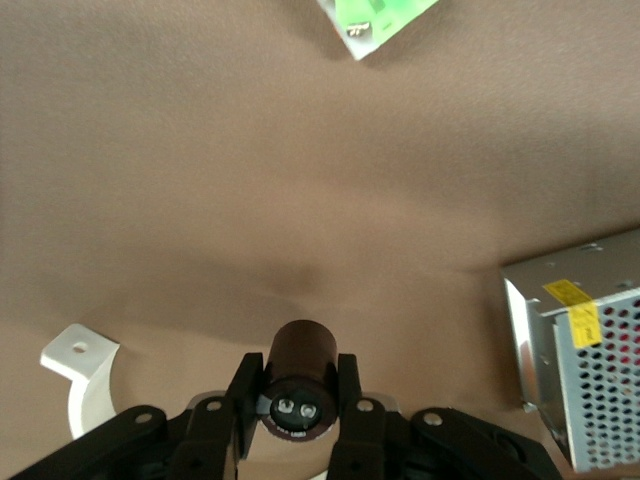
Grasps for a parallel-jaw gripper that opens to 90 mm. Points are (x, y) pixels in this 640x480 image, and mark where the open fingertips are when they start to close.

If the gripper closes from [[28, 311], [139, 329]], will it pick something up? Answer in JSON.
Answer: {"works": false, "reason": "slips"}

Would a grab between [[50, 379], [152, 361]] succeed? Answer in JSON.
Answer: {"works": true}

